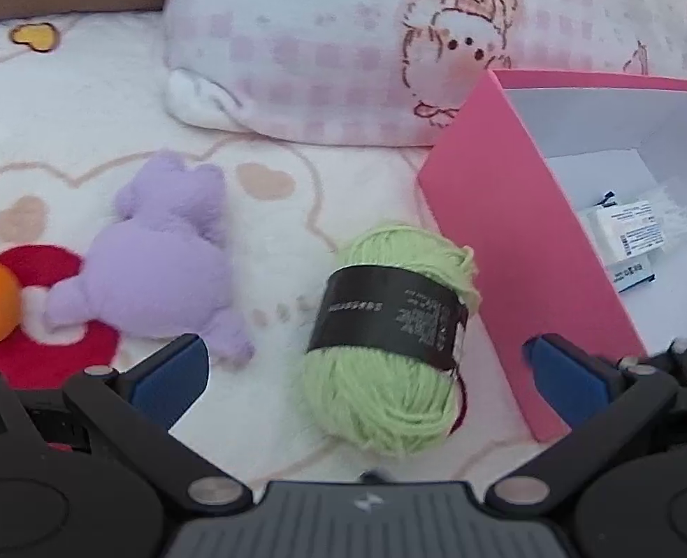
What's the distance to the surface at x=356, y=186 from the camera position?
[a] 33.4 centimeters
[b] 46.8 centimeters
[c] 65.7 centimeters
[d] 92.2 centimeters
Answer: a
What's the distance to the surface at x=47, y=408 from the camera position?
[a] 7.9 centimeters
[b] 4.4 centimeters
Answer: a
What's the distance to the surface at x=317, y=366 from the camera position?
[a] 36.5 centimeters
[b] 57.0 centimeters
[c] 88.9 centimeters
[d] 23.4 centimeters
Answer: d
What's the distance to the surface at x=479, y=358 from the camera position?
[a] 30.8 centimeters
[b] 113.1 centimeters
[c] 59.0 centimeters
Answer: a
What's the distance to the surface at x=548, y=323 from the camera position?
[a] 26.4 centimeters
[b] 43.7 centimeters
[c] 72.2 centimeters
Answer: a
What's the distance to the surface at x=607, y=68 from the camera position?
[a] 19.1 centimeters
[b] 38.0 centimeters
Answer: b
